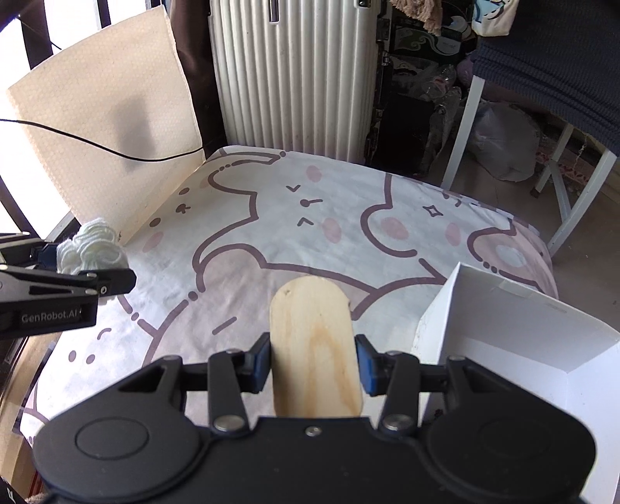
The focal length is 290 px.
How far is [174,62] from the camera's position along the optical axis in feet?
1.216

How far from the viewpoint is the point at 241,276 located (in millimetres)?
367

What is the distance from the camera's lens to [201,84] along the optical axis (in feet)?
1.626

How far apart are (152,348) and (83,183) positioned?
27.1 cm

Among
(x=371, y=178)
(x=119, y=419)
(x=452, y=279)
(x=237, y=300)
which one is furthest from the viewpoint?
(x=371, y=178)

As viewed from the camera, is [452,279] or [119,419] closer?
[119,419]

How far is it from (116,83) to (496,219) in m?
0.658

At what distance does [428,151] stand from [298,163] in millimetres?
406

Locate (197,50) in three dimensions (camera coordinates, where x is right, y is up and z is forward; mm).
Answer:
(-236, 443, 428)

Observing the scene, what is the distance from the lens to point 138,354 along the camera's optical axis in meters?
0.299

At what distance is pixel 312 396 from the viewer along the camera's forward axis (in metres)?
0.098

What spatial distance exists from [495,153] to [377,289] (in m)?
0.769

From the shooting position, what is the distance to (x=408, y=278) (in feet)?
1.195

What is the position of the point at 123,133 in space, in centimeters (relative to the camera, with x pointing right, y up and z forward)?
(-30.6, 21.3, 35.1)

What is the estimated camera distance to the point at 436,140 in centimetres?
66.7

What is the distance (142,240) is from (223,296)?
0.202m

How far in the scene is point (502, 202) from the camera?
0.722 m

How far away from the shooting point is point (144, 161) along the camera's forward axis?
0.415m

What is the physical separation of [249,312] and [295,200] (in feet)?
0.667

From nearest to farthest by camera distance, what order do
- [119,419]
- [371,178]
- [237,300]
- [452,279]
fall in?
[119,419]
[452,279]
[237,300]
[371,178]

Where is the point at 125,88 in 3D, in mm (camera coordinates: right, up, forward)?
(-294, 278, 311)

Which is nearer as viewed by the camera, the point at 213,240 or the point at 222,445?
the point at 222,445

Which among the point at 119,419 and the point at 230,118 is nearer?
the point at 119,419
